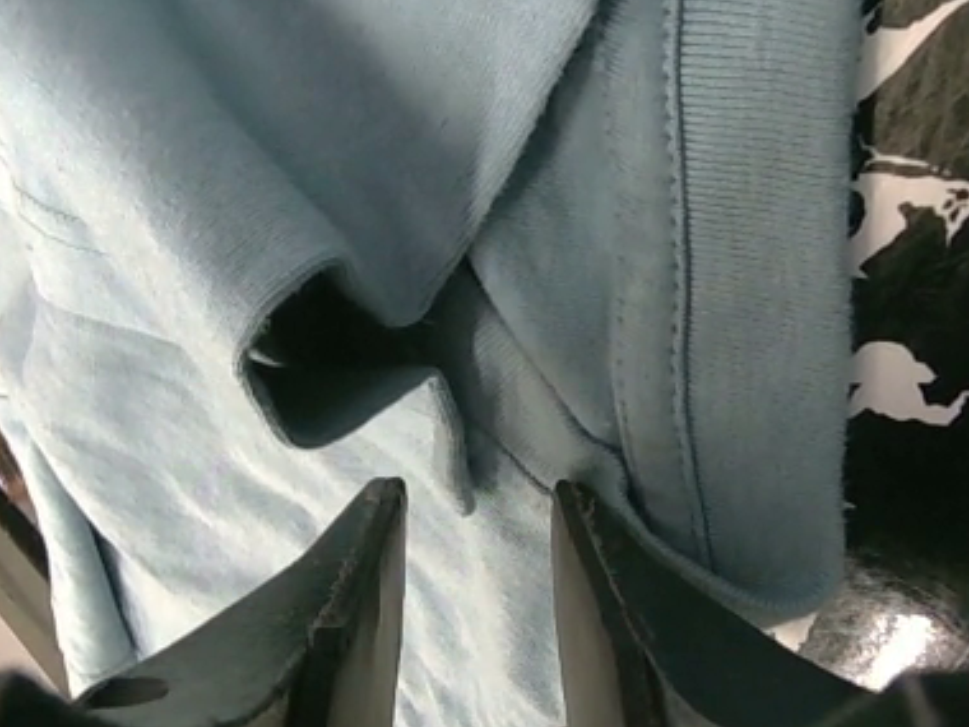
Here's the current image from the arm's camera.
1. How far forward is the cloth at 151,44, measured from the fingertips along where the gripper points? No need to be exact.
That'd be 4 centimeters.
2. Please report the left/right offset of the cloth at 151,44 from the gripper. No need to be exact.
It comes to 4 centimeters left.
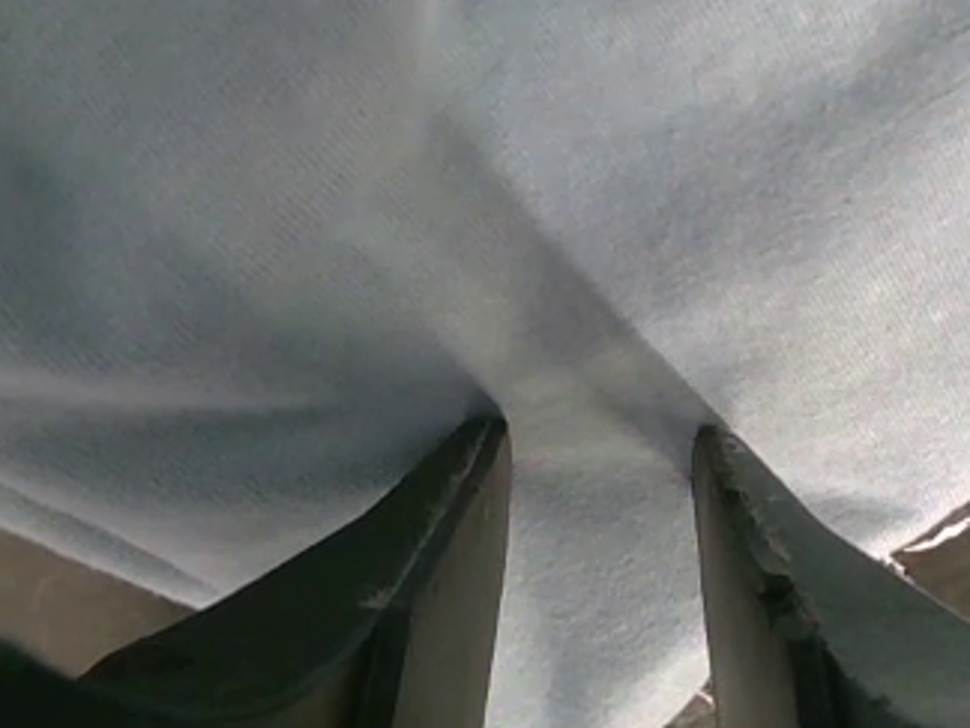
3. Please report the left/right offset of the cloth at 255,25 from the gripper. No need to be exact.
It comes to 3 centimeters left.
